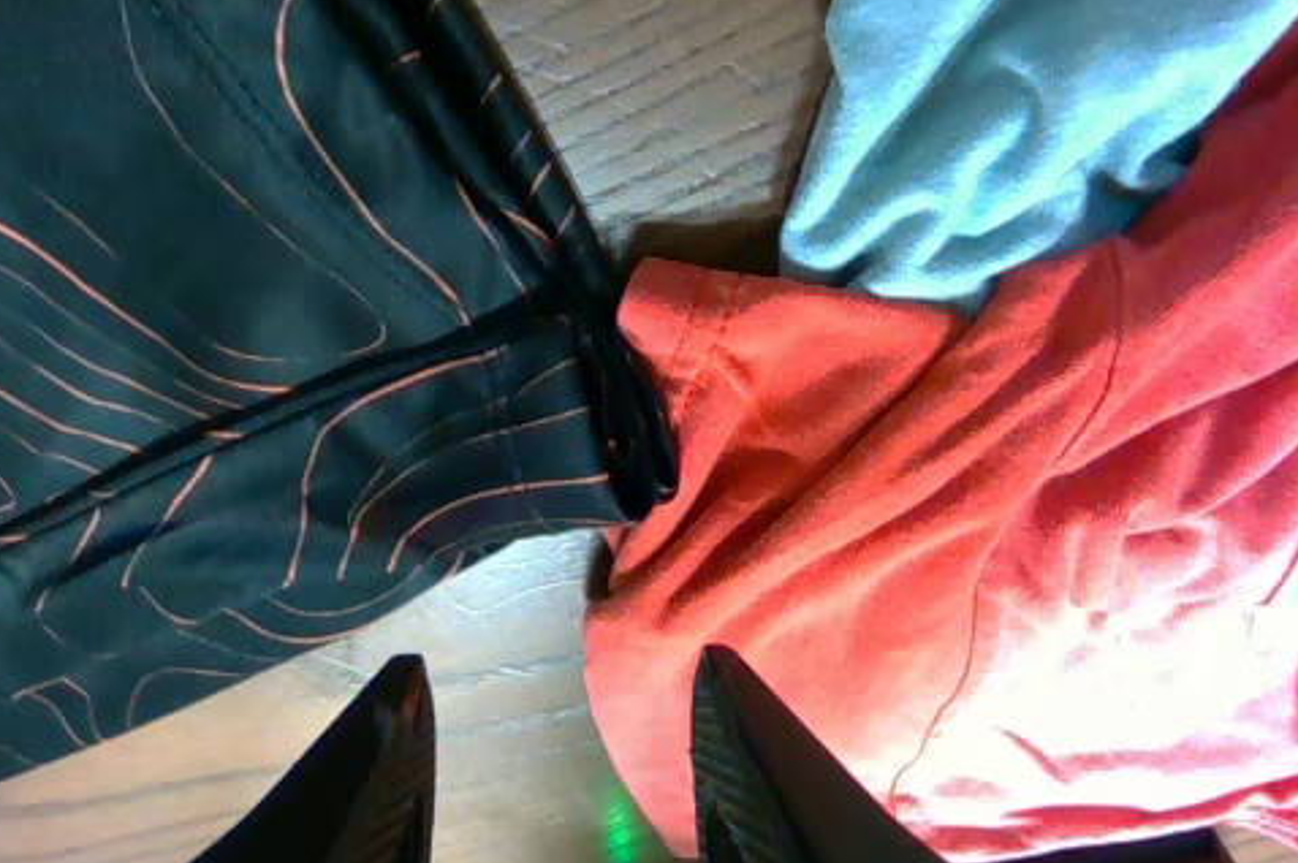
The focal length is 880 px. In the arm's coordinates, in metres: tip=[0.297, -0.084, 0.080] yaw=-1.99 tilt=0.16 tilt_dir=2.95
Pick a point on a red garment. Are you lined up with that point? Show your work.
Red garment: pixel (1003, 506)
Spot straight below the gripper: (543, 337)
Error right in the picture ≈ 0.086 m
Error up in the picture ≈ -0.026 m
Picture right, in the arm's axes = (cos(yaw), sin(yaw)) = (cos(-1.99), sin(-1.99)) = (-0.407, -0.913)
Picture up, in the arm's axes = (-sin(yaw), cos(yaw)) = (0.913, -0.407)
Move = error right · picture right + error up · picture up = 0.086 · (-0.407, -0.913) + (-0.026) · (0.913, -0.407) = (-0.059, -0.068) m
Goal = tip + move = (0.297, -0.084) + (-0.059, -0.068) = (0.238, -0.152) m
Distance to move = √((-0.059)² + (-0.068)²) = 0.090 m
Lined up (within 0.02 m)? 0.090 ≥ 0.02, so no
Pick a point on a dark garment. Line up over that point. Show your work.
Dark garment: pixel (164, 362)
Spot straight below the gripper: (543, 337)
Error right in the picture ≈ -0.076 m
Error up in the picture ≈ -0.010 m
Picture right, in the arm's axes = (cos(yaw), sin(yaw)) = (cos(-1.99), sin(-1.99)) = (-0.407, -0.913)
Picture up, in the arm's axes = (-sin(yaw), cos(yaw)) = (0.913, -0.407)
Move = error right · picture right + error up · picture up = -0.076 · (-0.407, -0.913) + (-0.010) · (0.913, -0.407) = (0.022, 0.073) m
Goal = tip + move = (0.297, -0.084) + (0.022, 0.073) = (0.319, -0.011) m
Distance to move = √(0.022² + 0.073²) = 0.076 m
Lined up already (within 0.02 m)? 0.076 ≥ 0.02, so no
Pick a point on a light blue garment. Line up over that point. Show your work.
Light blue garment: pixel (1049, 36)
Spot straight below the gripper: (543, 337)
Error right in the picture ≈ 0.075 m
Error up in the picture ≈ 0.054 m
Picture right, in the arm's axes = (cos(yaw), sin(yaw)) = (cos(-1.99), sin(-1.99)) = (-0.407, -0.913)
Picture up, in the arm's axes = (-sin(yaw), cos(yaw)) = (0.913, -0.407)
Move = error right · picture right + error up · picture up = 0.075 · (-0.407, -0.913) + 0.054 · (0.913, -0.407) = (0.019, -0.090) m
Goal = tip + move = (0.297, -0.084) + (0.019, -0.090) = (0.316, -0.174) m
Distance to move = √(0.019² + (-0.090)²) = 0.092 m
Lined up already (within 0.02 m)? 0.092 ≥ 0.02, so no
